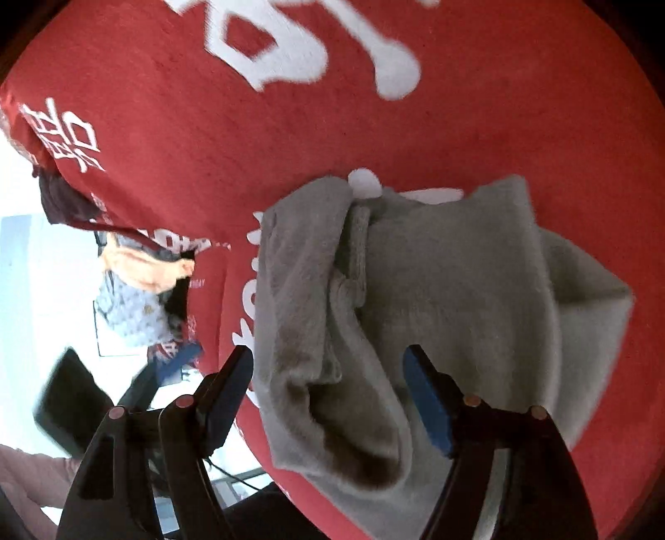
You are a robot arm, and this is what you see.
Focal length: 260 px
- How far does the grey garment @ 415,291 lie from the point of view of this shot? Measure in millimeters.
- 165 millimeters
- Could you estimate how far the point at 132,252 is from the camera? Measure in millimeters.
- 783 millimeters
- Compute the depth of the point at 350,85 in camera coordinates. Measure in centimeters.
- 13 centimeters
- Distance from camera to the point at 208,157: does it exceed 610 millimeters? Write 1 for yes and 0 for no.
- 0
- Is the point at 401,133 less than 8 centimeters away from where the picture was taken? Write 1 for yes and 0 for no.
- 0
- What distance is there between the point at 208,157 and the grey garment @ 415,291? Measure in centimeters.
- 26 centimeters
